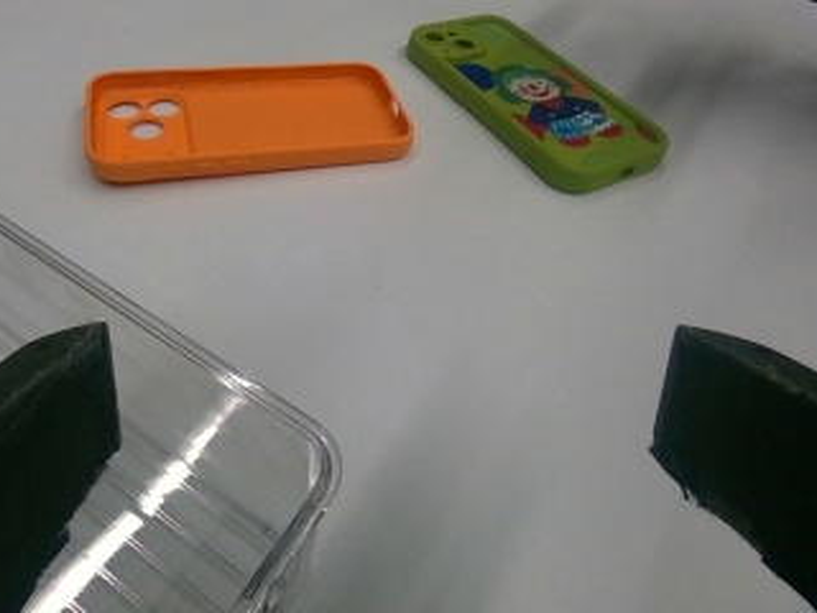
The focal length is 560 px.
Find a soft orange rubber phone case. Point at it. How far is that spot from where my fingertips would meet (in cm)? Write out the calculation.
Where the fingertips would meet: at (384, 343), depth ≈ 11.4 cm
Soft orange rubber phone case: at (202, 121), depth ≈ 27.8 cm
Ahead = object depth − fingertip depth = 27.8 − 11.4 = 16.4 cm
Right of the fingertips ≈ -7.7 cm
Down from the fingertips ≈ -10.1 cm
Distance = √(ahead² + right² + down²) = √(16.4² + (-7.7)² + (-10.1)²) = 20.7 cm
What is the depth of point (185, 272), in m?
0.22
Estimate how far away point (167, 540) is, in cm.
15.8
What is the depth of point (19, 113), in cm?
27.4
